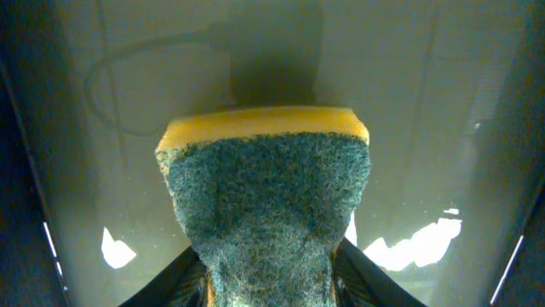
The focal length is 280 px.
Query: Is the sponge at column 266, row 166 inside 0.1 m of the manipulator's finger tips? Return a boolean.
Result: true
